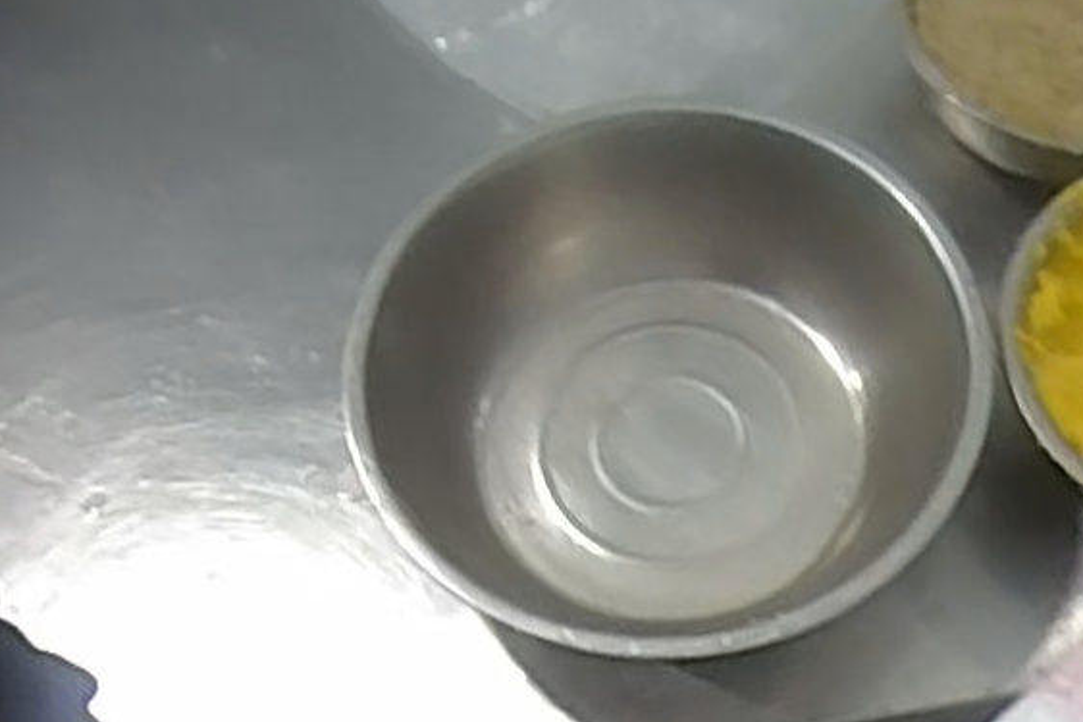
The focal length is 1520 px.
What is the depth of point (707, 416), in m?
0.61
